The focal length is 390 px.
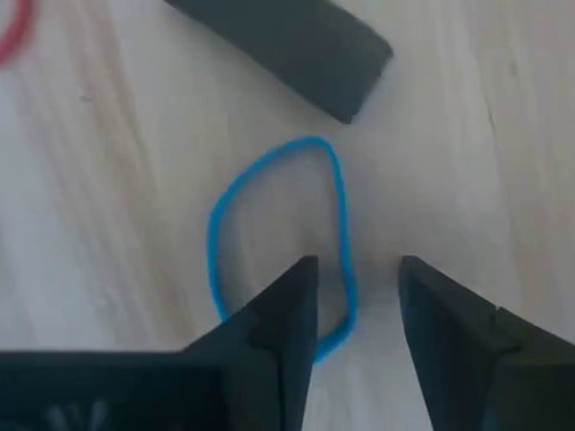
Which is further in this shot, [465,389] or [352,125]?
[352,125]

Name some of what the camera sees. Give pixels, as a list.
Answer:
- black band (301, 42)
- blue rubber band (282, 241)

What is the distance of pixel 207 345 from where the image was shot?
0.062m

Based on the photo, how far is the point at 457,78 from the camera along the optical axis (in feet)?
0.325

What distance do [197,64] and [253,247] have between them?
5.2cm

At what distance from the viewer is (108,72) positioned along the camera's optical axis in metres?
0.109

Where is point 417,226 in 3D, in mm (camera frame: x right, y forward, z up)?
(36, 104, -3)

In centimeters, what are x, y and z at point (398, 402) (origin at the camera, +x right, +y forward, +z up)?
(3.2, 10.8, -5.3)

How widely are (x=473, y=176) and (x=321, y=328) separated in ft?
0.194

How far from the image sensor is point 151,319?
114mm

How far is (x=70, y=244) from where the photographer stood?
11.4 centimetres

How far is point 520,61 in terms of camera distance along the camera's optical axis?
0.097m

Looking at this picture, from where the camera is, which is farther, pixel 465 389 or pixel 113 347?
pixel 113 347

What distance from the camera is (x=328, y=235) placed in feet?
0.349

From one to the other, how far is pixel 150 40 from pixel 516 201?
10.8cm

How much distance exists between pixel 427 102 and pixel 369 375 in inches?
3.04

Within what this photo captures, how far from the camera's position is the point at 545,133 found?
0.098 metres
